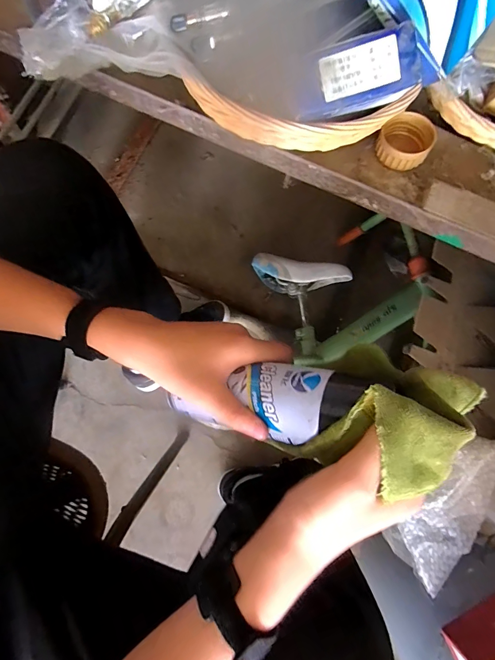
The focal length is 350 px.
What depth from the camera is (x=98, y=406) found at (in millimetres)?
815

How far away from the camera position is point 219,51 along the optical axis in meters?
0.271

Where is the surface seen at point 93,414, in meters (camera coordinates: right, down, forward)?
(-0.359, 0.197, 0.818)

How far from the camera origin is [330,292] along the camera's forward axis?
0.952 metres

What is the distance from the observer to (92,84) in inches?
12.88

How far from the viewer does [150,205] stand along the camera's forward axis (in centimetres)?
93.1

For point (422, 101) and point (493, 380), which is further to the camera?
point (493, 380)

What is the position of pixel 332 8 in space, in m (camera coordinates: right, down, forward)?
(0.063, -0.240, 0.262)

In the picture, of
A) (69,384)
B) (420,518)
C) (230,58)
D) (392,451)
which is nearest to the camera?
(392,451)

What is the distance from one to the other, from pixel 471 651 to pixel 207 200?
0.955 meters

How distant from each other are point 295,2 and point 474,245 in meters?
0.235

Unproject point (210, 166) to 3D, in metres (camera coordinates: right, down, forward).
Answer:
(-0.099, -0.441, 0.950)

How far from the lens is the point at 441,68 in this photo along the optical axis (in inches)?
9.77

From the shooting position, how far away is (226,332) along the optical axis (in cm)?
31.1

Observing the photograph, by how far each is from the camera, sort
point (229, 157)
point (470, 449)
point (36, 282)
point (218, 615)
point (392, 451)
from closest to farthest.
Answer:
point (392, 451) < point (218, 615) < point (36, 282) < point (470, 449) < point (229, 157)

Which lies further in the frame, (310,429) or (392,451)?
(310,429)

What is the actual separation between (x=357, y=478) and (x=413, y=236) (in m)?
0.635

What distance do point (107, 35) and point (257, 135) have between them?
0.134 meters

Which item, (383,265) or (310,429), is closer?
(310,429)

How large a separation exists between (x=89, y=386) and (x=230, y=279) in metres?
0.427

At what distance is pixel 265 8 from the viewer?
10.19 inches

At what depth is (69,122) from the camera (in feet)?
2.872

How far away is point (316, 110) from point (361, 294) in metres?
0.727
